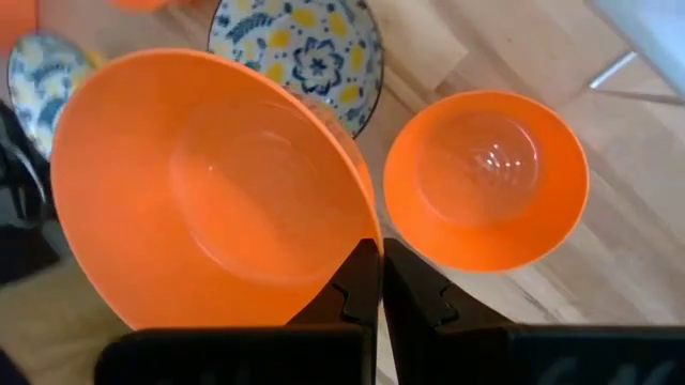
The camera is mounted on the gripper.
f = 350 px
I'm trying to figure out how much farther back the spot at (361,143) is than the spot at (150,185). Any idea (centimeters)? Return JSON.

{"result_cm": 12.6}

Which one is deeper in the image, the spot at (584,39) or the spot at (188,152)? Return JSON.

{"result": "spot at (584,39)"}

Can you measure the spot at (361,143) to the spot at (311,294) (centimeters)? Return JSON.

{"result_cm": 15.1}

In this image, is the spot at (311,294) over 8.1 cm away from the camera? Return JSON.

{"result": true}

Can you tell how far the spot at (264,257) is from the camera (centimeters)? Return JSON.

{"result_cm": 16.0}

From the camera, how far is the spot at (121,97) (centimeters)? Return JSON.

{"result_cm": 11.2}

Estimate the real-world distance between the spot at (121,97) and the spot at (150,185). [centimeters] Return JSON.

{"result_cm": 4.6}

